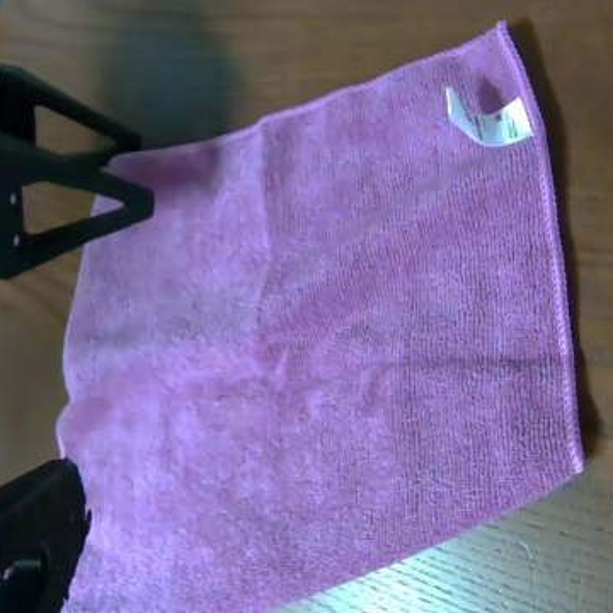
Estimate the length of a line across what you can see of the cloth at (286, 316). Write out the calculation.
Real size ≈ 22.7 cm
Edges: (222, 137), (375, 567)
Size in pixels = √((375 − 222)² + (567 − 137)²) = 456 px
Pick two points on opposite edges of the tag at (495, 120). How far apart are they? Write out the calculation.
Real size ≈ 3.5 cm
Edges: (448, 113), (530, 126)
Size in pixels = √((530 − 448)² + (126 − 113)²) = 83 px
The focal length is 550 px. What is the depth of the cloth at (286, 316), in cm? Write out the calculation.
Distance = focal length × real size / size in pixels = 550 × 22.7 / 456 = 27.4 cm
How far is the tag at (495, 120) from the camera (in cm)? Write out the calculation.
Distance = focal length × real size / size in pixels = 550 × 3.5 / 83 = 23.2 cm
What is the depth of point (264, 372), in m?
0.271
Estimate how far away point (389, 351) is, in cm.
23.7
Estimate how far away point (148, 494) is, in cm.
30.7
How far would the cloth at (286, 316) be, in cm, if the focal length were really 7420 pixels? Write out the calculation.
Distance = focal length × real size / size in pixels = 7420 × 22.7 / 456 = 369.4 cm
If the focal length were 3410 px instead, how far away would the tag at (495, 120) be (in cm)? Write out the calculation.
Distance = focal length × real size / size in pixels = 3410 × 3.5 / 83 = 143.8 cm
